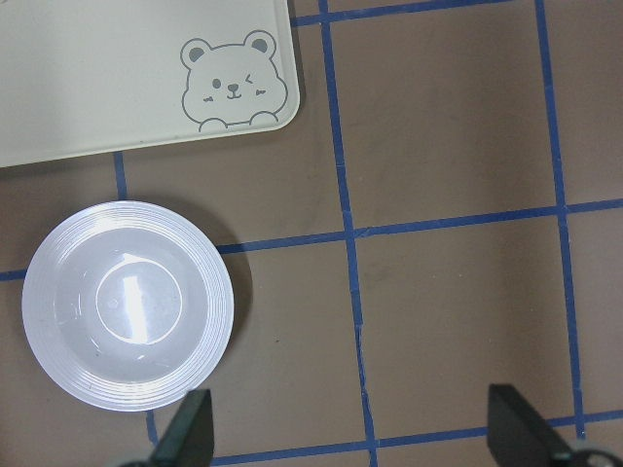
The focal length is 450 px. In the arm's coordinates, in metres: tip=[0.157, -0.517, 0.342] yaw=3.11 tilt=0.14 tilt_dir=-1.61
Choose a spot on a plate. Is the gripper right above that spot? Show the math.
Plate: pixel (128, 305)
Spot straight below the gripper: (326, 294)
Offset right in the picture ≈ -0.219 m
Offset up in the picture ≈ -0.006 m
Picture right, in the arm's axes = (cos(yaw), sin(yaw)) = (cos(3.11), sin(3.11)) = (-1.000, 0.032)
Picture up, in the arm's axes = (-sin(yaw), cos(yaw)) = (-0.032, -1.000)
Move = offset right * picture right + offset up * picture up = -0.219 * (-1.000, 0.032) + (-0.006) * (-0.032, -1.000) = (0.219, -0.001) m
New position = tip + move = (0.157, -0.517) + (0.219, -0.001) = (0.376, -0.518) m
Length of the move = sqrt(0.219^2 + (-0.001)^2) = 0.219 m
Lined up (within 0.02 m)? 0.219 >= 0.02, so no
